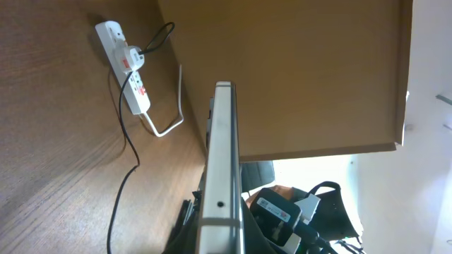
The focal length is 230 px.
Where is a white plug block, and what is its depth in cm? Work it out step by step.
Position in the image: (109, 29)
Opposite edges: (110, 21), (147, 109)
Size in pixels = √((147 − 110)² + (109 − 21)²) = 95 px
Physical size ≈ 20.5 cm
Depth = focal length × physical size ÷ size in pixels = 230 × 20.5 ÷ 95 = 49.6 cm
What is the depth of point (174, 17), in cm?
81.8
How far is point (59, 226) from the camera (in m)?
0.322
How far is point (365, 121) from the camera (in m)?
0.861
